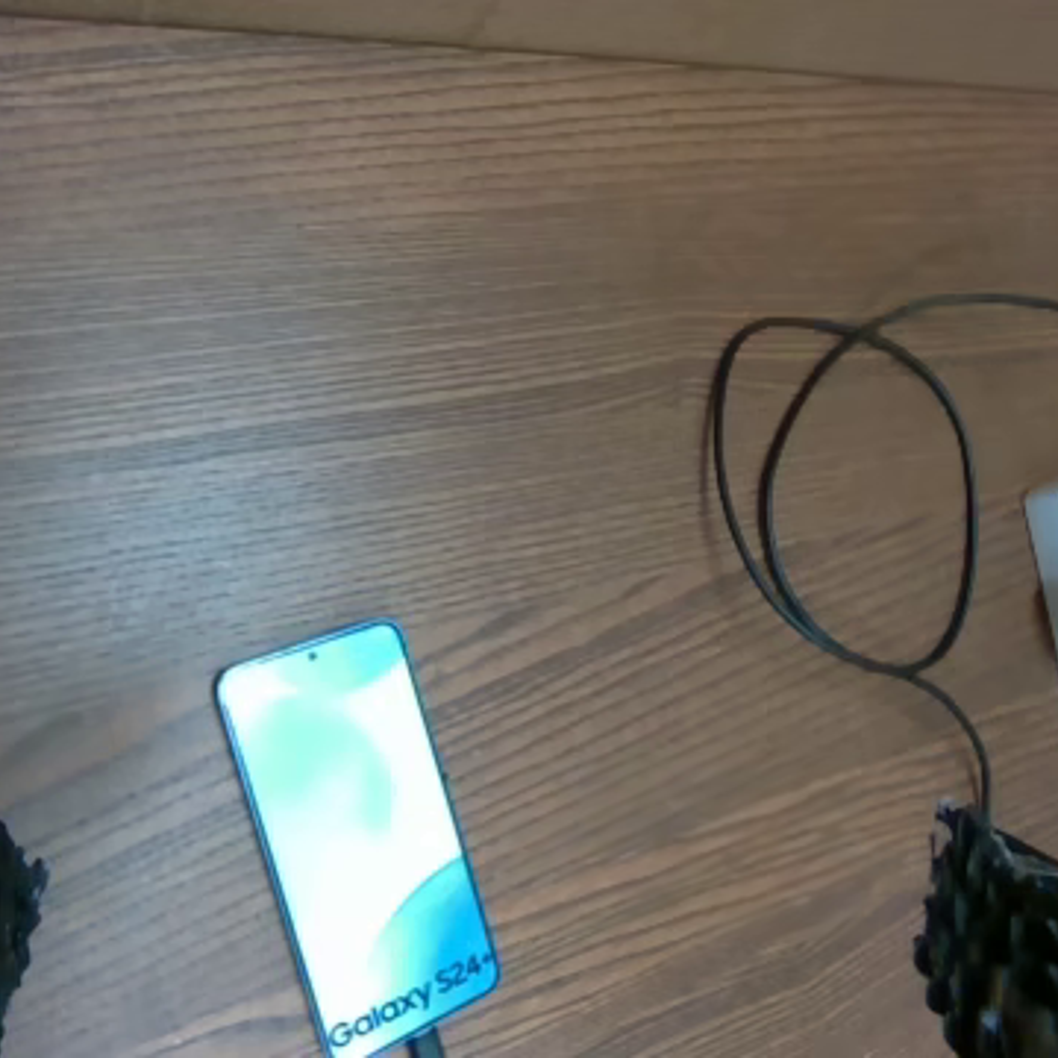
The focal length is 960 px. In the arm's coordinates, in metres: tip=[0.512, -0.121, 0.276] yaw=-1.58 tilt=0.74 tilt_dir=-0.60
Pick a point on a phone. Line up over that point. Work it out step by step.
Phone: at (318, 703)
Where the gripper would land: (122, 717)
Gap right in the picture ~ 0.070 m
Gap up in the picture ~ 0.005 m
Picture right, in the arm's axes = (cos(yaw), sin(yaw)) = (cos(-1.58), sin(-1.58)) = (-0.009, -1.000)
Picture up, in the arm's axes = (-sin(yaw), cos(yaw)) = (1.000, -0.009)
Move = gap right * picture right + gap up * picture up = 0.070 * (-0.009, -1.000) + 0.005 * (1.000, -0.009) = (0.004, -0.070) m
New position = tip + move = (0.512, -0.121) + (0.004, -0.070) = (0.516, -0.191) m
Distance to move = sqrt(0.004**2 + (-0.070)**2) = 0.070 m
Lined up before the move (within 0.02 m)? 0.070 >= 0.02, so no
